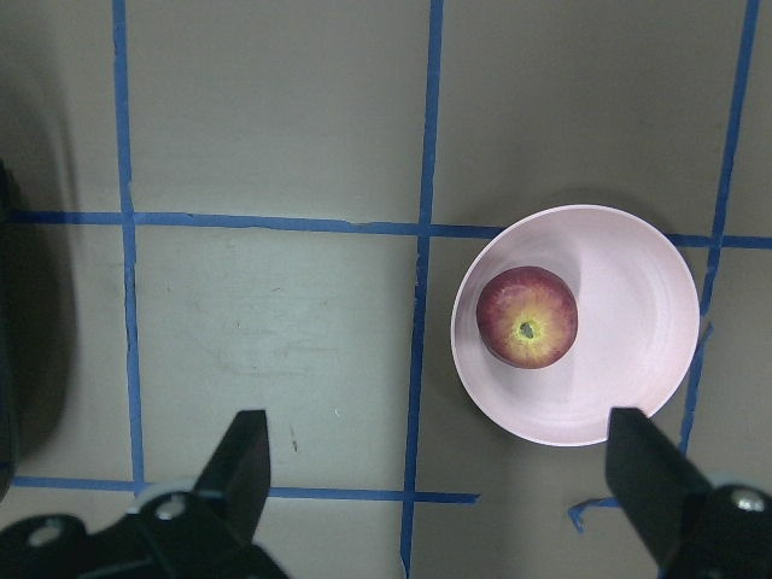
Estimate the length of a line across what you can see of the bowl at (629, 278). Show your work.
Real span ≈ 19.5 cm
Edge pixels: (464, 383), (686, 264)
Apparent span = √((686 - 464)² + (383 - 264)²) = 252 px
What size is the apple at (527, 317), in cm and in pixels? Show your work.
Real span ≈ 7.4 cm
Edge pixels: (527, 267), (527, 368)
Apparent span = 368 - 267 = 101 px
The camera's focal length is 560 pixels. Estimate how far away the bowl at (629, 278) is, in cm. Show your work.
Depth = focal length · real span / apparent span = 560 · 19.5 / 252 = 43.3 cm
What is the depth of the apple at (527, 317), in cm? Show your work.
Depth = focal length · real span / apparent span = 560 · 7.4 / 101 = 41.0 cm
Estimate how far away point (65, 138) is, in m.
0.435
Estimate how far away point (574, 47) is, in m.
0.429
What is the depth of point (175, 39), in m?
0.423
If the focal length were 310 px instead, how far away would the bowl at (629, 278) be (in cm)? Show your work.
Depth = focal length · real span / apparent span = 310 · 19.5 / 252 = 24.0 cm
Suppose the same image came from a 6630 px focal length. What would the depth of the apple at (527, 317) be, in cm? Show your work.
Depth = focal length · real span / apparent span = 6630 · 7.4 / 101 = 485.8 cm
